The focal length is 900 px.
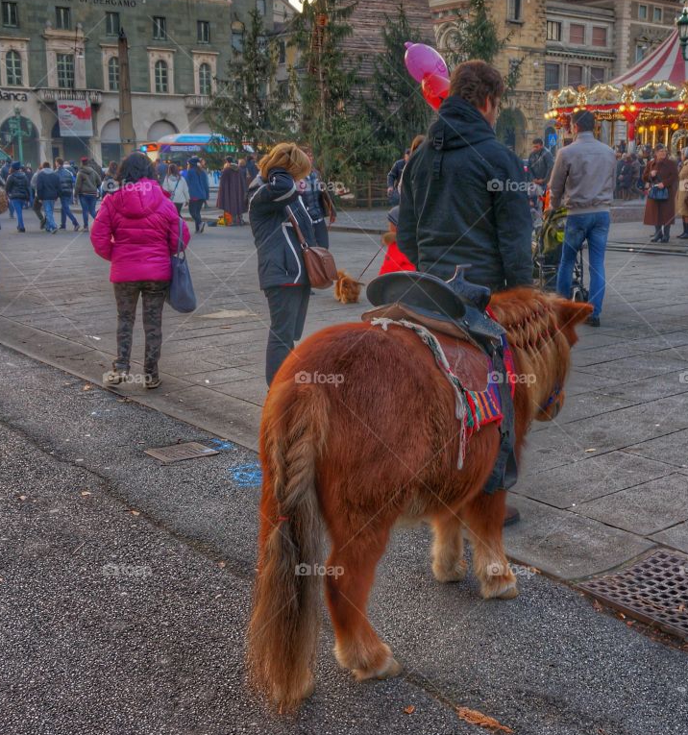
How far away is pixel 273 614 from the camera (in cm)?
273

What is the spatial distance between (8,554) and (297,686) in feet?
6.54

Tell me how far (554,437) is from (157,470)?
8.41 feet

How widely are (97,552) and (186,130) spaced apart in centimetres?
6550

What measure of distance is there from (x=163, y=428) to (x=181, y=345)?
293 centimetres

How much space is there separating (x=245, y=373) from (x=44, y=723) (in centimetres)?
513

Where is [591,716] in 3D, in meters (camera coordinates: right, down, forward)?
(0.81, 1.14, 2.96)

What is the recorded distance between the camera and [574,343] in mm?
3925

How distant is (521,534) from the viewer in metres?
4.45

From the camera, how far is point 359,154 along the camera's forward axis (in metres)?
27.2

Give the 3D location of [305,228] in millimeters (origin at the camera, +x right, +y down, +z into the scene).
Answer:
(-285, -1009, 6575)

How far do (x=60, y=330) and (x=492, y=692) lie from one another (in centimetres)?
800

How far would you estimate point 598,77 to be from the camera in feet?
254

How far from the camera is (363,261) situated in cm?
1589

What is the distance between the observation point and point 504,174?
13.7ft

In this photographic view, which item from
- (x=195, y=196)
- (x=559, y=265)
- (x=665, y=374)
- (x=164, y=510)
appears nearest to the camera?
(x=164, y=510)

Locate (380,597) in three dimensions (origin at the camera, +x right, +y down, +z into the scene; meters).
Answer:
(0.16, 0.98, 3.84)

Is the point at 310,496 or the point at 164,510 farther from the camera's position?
the point at 164,510

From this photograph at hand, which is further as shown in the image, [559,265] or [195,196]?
[195,196]

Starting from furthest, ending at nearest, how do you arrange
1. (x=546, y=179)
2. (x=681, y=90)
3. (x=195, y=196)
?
(x=681, y=90) > (x=195, y=196) > (x=546, y=179)

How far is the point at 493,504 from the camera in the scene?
12.2ft

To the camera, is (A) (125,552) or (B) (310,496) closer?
(B) (310,496)

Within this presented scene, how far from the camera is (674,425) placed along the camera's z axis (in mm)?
6140
